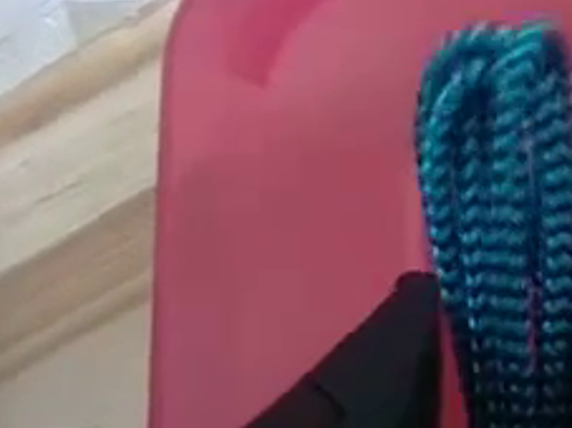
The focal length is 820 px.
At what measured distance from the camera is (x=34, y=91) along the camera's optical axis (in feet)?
0.686

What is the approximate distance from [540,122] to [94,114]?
13.1cm

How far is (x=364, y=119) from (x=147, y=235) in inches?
2.18

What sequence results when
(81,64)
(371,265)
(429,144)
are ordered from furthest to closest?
(81,64)
(371,265)
(429,144)

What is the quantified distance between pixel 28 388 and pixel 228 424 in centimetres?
5.2

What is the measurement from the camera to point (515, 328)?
92 mm

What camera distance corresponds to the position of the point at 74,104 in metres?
0.203

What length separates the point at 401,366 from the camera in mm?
78

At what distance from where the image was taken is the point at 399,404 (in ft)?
0.232

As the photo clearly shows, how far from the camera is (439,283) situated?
9.7cm

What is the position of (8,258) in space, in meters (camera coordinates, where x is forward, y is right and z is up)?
(0.203, -0.063, -0.010)

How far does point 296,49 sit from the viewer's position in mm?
174

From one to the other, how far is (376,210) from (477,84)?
2.67 inches

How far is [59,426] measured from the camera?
187 millimetres

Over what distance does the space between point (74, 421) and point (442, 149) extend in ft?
0.398

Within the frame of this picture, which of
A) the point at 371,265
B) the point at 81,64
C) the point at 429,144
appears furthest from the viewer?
the point at 81,64

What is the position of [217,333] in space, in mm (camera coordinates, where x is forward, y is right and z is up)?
(171, -13, -24)

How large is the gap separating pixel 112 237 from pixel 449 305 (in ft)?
0.361

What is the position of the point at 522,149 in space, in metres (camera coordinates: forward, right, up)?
(0.091, 0.027, 0.007)

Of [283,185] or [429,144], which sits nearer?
[429,144]

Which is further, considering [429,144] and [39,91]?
[39,91]

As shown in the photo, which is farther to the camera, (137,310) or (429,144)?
(137,310)

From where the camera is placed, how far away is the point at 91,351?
0.187 m
